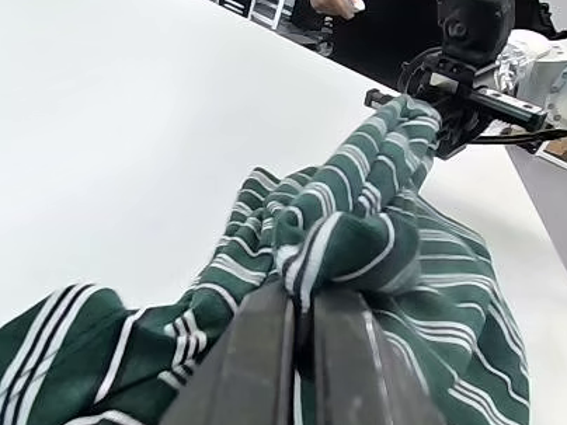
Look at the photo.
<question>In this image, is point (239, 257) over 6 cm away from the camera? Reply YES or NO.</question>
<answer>YES</answer>
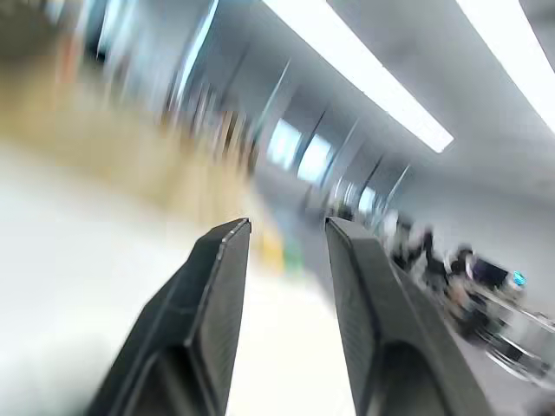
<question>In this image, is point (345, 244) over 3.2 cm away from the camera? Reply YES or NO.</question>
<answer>YES</answer>
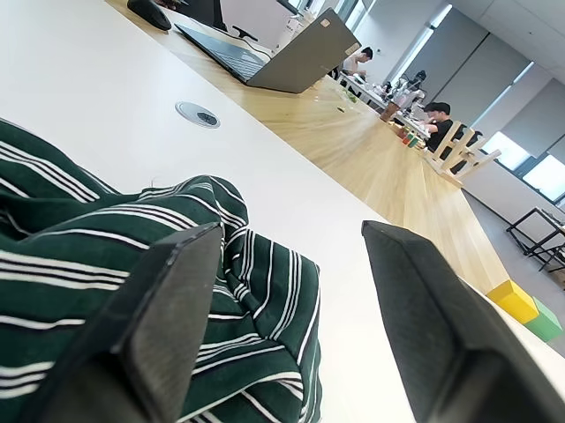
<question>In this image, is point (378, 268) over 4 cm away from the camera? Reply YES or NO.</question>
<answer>YES</answer>
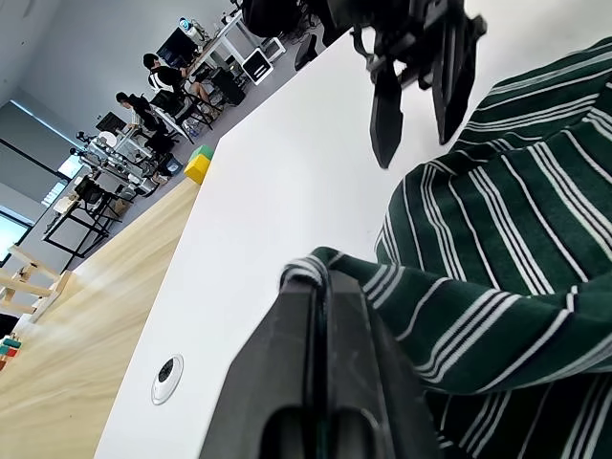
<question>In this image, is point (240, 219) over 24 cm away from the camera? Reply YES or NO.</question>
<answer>YES</answer>
